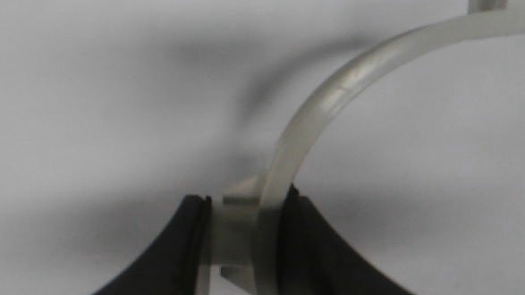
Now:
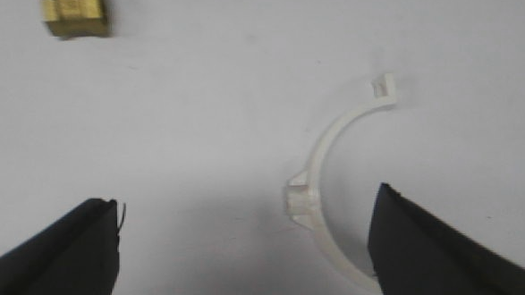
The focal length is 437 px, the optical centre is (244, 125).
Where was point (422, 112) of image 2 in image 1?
[495, 58]
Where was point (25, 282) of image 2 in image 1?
on the gripper
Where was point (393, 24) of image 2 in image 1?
out of view
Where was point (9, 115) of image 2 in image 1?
out of view
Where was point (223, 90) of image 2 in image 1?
[210, 15]
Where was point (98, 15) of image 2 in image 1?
out of view
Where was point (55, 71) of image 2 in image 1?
out of view
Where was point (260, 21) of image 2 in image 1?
out of view
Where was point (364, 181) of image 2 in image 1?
[404, 156]
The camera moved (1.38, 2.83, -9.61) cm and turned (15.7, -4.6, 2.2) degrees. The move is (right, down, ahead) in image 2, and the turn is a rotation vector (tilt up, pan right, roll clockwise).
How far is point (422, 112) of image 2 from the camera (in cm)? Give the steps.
Match in image 1: (495, 58)
Lens distortion: small
With the camera's turn undone = (495, 58) rotated by (-15.7, 4.6, -2.2) degrees = (541, 167)
Shift in x = 541 - 422 = 119 px
Pixels from centre = 541 - 244 = 297 px
Depth = (focal length × move right - pixels from centre × move ahead) / shift = (437 × 1.38 - 297 × (-9.61)) / 119 = (603.06 - (-2854.17)) / 119 = 3457.23 / 119 = 29.1 cm
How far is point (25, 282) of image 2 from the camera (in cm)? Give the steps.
Match in image 1: it moves with the camera, so can't triangulate
Depth by eye ≈ 7.2 cm
